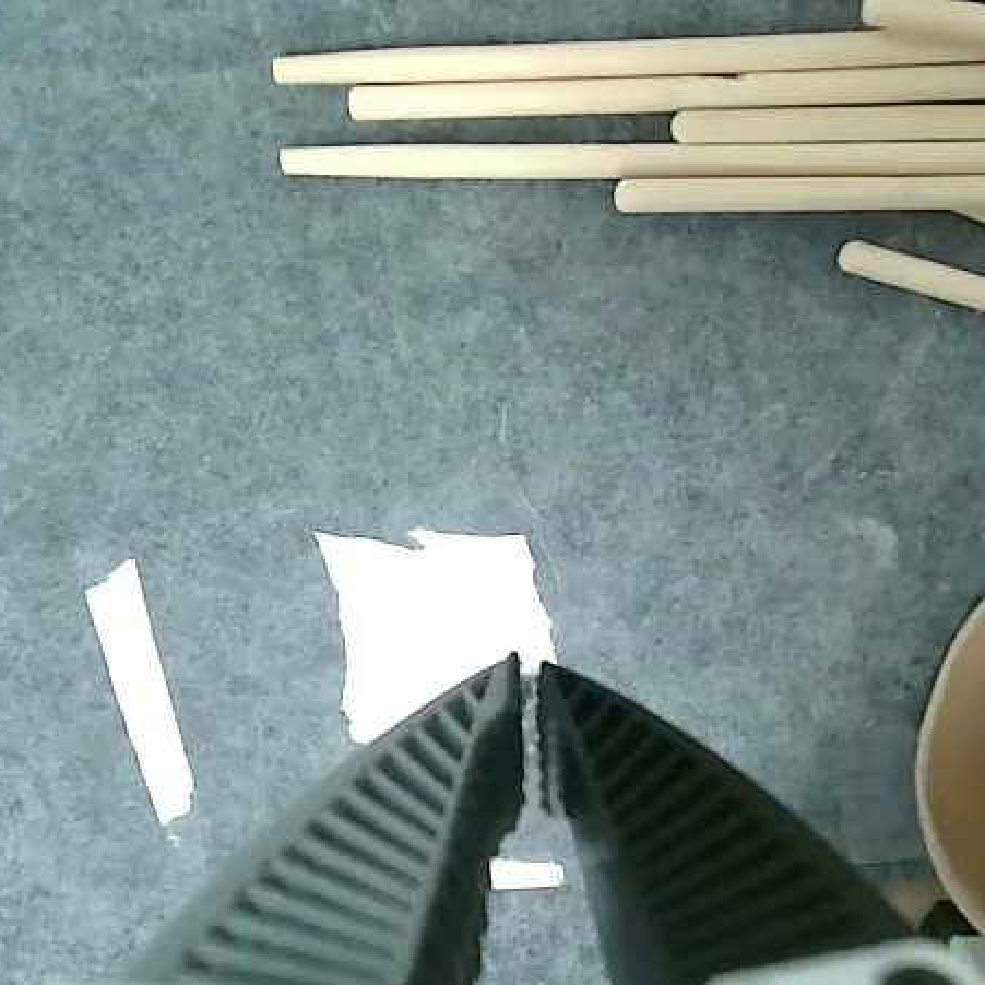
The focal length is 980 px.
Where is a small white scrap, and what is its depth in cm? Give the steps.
Position in the image: (116, 606)
Edges: (109, 576), (173, 819)
Size in the image = sqrt((173 - 109)^2 + (819 - 576)^2) = 251 px
Physical size: about 5.9 cm
Distance from the camera = focal length * physical size / size in the image = 980 * 5.9 / 251 = 23.0 cm
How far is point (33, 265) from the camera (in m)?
0.189
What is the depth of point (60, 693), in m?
0.216
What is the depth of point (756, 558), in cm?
20.2
